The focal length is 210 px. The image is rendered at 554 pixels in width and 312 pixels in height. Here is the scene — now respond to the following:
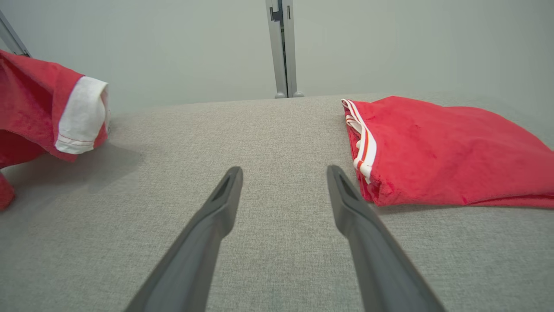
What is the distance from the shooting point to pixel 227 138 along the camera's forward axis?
1.050ft

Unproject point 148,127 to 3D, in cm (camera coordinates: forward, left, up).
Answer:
(38.3, 23.1, 5.2)

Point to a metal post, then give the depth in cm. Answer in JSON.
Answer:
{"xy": [278, 48], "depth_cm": 70.1}

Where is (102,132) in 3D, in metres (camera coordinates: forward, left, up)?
(0.257, 0.214, 0.028)

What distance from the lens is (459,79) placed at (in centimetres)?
68.3

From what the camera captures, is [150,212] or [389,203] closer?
[389,203]

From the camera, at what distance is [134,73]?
80.7 centimetres

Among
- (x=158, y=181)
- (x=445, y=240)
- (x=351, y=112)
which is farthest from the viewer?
(x=351, y=112)

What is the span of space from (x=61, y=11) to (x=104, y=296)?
3.289 ft

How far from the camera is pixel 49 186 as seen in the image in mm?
282

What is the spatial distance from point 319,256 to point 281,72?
0.685m

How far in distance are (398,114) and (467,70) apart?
63.3 cm

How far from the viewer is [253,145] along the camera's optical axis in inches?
11.67

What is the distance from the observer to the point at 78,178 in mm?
287

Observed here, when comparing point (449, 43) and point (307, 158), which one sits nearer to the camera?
point (307, 158)

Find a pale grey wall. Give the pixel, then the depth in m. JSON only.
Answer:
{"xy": [173, 43], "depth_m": 0.726}

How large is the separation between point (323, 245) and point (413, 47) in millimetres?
728

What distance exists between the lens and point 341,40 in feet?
2.167

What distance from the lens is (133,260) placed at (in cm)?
18.9
